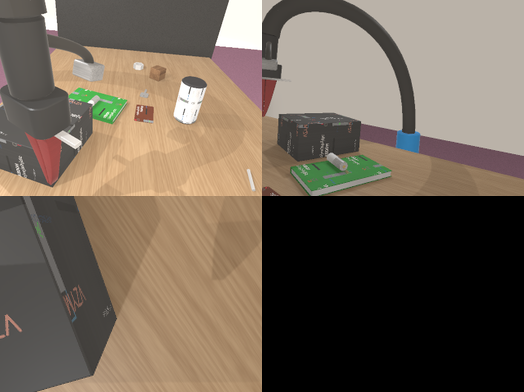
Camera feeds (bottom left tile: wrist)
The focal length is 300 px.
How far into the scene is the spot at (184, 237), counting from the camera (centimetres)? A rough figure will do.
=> about 20 cm
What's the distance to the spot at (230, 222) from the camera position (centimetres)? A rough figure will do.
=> about 20 cm
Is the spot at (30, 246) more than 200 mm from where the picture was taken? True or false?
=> false
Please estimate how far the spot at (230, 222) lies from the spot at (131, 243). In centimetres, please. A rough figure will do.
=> about 7 cm
